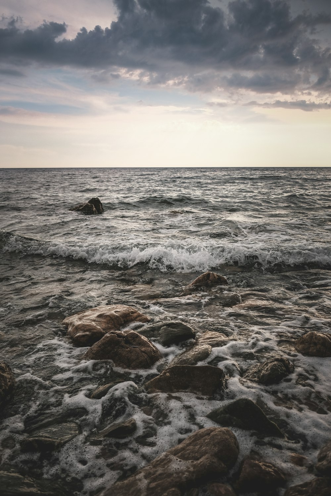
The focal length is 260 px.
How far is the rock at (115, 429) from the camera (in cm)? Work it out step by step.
Edge pixels: (98, 437), (136, 425)
True span: about 34.8 cm
Apparent span = sqrt((136 - 98)^2 + (437 - 425)^2) = 40 px
Depth = focal length * true span / apparent span = 260 * 34.8 / 40 = 226.2 cm
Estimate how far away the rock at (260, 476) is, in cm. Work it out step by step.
Edge pixels: (236, 480), (285, 480)
True span: about 33.1 cm
Apparent span = 285 - 236 = 49 px
Depth = focal length * true span / apparent span = 260 * 33.1 / 49 = 175.6 cm
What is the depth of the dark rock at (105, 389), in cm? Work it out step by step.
Edge pixels: (90, 398), (119, 379)
True span: about 36.3 cm
Apparent span = sqrt((119 - 90)^2 + (398 - 379)^2) = 35 px
Depth = focal length * true span / apparent span = 260 * 36.3 / 35 = 269.7 cm
